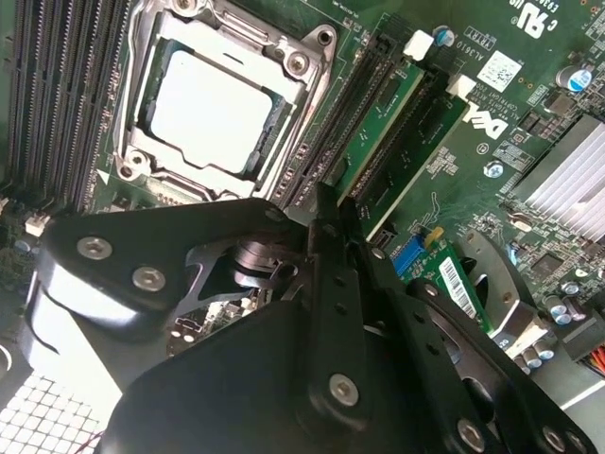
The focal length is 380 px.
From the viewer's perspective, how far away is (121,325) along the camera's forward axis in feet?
0.23

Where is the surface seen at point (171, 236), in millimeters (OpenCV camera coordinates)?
(-30, 3, 86)

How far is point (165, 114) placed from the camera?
0.511 feet

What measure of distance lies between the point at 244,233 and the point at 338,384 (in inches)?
2.01

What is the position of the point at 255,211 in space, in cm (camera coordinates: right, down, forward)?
(-1.4, -0.4, 11.3)

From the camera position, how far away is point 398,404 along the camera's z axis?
0.241 feet

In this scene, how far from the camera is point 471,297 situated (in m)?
0.14

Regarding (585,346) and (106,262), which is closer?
(106,262)

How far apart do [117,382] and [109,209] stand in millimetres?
147

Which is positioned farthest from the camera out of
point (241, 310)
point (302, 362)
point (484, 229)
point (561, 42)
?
point (241, 310)

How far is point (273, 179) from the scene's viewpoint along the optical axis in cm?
17.4

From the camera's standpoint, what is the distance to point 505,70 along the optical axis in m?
0.14

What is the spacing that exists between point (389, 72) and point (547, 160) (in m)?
0.08

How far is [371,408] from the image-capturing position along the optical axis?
0.06 metres

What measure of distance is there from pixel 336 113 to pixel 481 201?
0.08 meters

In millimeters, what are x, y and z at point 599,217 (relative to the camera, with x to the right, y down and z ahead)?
(132, -3, 164)

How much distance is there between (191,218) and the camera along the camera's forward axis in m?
0.10

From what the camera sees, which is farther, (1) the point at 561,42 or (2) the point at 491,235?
(2) the point at 491,235

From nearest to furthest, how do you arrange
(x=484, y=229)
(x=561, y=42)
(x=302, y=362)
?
(x=302, y=362) < (x=561, y=42) < (x=484, y=229)

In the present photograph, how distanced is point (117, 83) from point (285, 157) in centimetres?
7.7

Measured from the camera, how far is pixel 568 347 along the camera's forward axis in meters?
0.20

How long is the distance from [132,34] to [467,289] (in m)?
0.16
